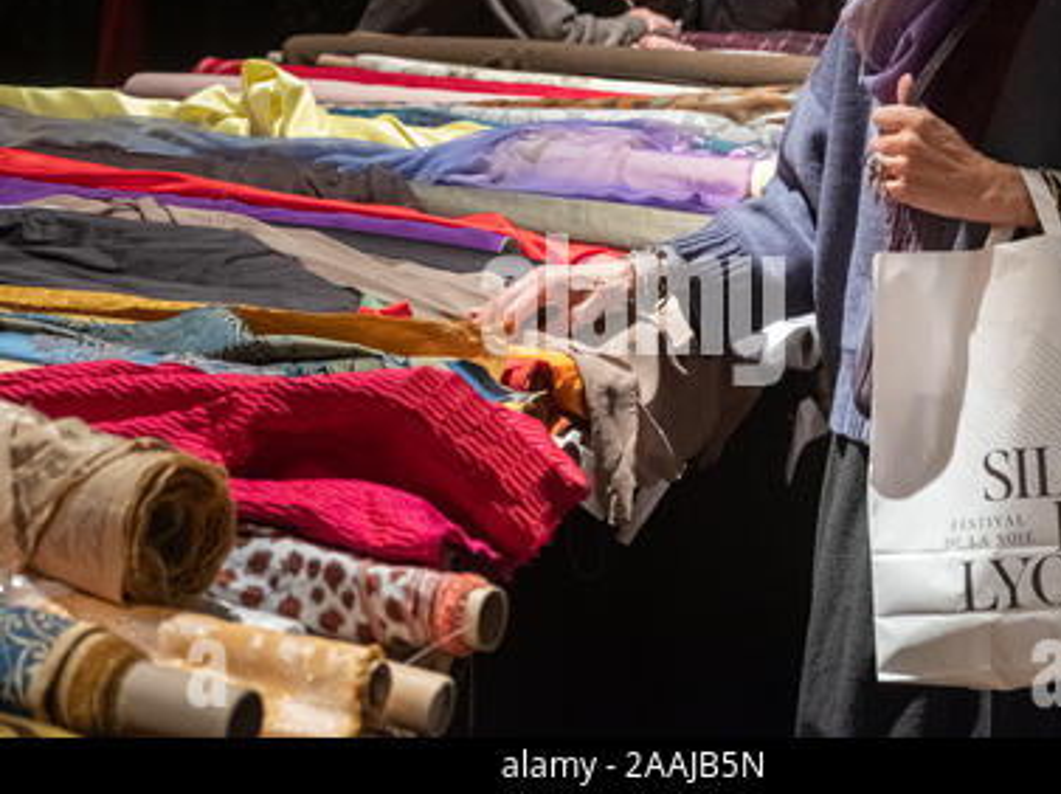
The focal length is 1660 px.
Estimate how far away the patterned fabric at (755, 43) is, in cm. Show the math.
Opposite edges: (683, 36), (824, 45)
Real span ~ 33.5 cm
Span in the image = sqrt((824 - 683)**2 + (45 - 36)**2) = 141 px
Distance = focal length * real span / span in the image = 1660 * 33.5 / 141 = 394.4 cm
